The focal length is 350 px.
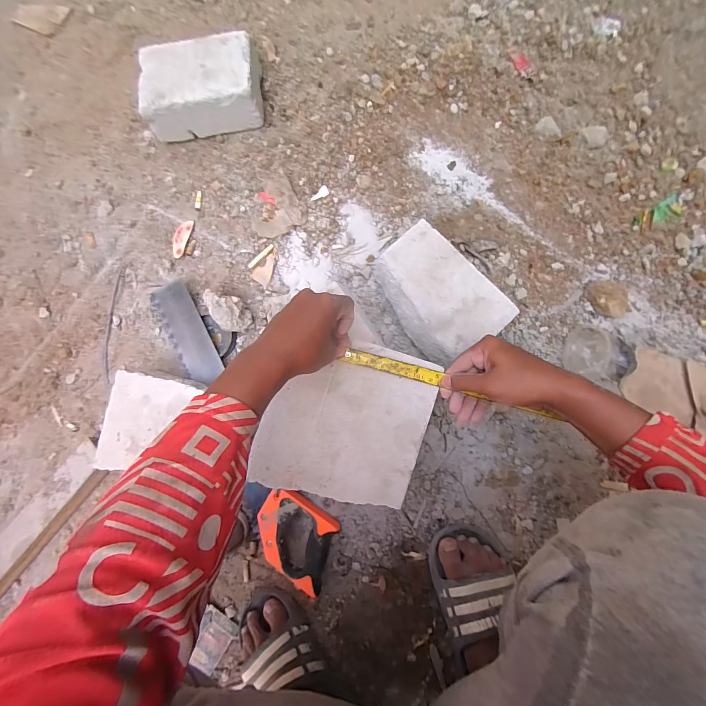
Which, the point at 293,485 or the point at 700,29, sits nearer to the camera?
the point at 293,485

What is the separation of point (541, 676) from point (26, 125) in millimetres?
1153

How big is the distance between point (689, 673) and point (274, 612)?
0.55 meters

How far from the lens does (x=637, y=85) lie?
59.5cm

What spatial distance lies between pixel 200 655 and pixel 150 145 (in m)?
0.92

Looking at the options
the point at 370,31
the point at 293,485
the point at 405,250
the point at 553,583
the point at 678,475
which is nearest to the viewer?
the point at 553,583

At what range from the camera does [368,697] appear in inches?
21.08

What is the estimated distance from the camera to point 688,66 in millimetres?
594

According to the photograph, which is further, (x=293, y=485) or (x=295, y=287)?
(x=295, y=287)

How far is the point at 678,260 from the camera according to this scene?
551 mm

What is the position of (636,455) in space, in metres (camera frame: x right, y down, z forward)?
(0.260, 0.094, 0.319)

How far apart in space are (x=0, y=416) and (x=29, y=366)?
0.10m

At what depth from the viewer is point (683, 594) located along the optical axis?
158 millimetres

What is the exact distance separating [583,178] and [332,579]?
2.554 ft

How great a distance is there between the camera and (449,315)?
1.618ft

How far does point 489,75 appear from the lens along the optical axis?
1.991 feet

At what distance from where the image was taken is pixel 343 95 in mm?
640

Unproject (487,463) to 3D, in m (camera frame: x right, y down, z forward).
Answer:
(0.213, 0.176, 0.552)

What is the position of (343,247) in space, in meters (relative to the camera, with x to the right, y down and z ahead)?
(-0.016, -0.186, 0.614)

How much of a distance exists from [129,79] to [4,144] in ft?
0.98

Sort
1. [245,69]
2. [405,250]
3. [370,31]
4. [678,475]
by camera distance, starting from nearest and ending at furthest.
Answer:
[678,475] → [405,250] → [245,69] → [370,31]

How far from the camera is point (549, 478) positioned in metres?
0.54

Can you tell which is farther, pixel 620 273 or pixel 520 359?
pixel 620 273
